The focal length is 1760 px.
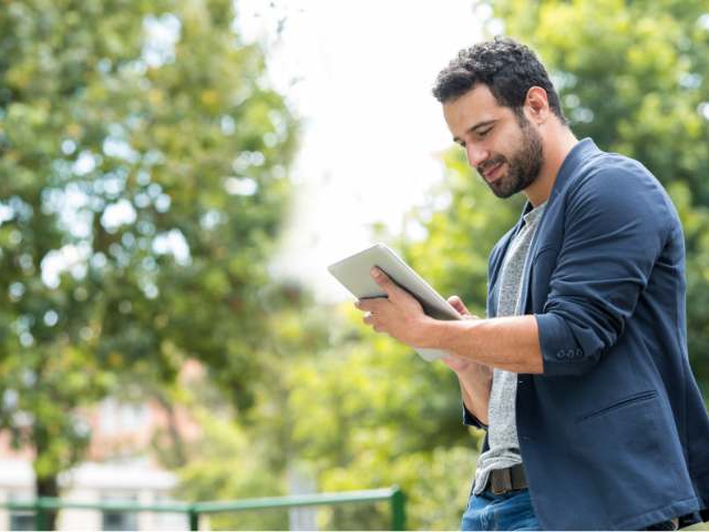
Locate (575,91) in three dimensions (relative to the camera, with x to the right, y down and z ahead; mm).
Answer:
(2782, -2196, 22208)

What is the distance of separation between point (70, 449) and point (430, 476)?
7191 millimetres

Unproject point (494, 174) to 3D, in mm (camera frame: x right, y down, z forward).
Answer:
(289, -188, 3637)

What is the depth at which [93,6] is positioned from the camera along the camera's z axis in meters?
23.1

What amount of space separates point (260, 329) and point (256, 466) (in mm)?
21769

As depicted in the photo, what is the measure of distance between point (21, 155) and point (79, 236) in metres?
1.63

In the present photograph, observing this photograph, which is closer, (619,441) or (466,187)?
(619,441)

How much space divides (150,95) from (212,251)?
8.34 feet

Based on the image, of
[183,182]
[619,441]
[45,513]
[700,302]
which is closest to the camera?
[619,441]

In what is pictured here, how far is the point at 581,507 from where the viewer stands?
317 centimetres

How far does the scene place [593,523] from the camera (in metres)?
3.13

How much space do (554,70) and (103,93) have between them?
575cm

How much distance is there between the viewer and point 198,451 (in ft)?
229

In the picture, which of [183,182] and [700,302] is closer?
[700,302]

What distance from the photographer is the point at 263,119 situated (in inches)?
1018

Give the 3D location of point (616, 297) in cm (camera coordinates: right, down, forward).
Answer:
(47, 6, 319)

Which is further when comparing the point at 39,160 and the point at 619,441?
the point at 39,160

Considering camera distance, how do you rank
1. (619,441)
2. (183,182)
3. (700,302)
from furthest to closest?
1. (183,182)
2. (700,302)
3. (619,441)

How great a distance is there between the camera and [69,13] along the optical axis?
75.1 ft

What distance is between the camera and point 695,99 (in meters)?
22.9

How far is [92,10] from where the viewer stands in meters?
23.1

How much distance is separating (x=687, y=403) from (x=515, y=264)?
0.71 meters

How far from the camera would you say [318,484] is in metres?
38.1
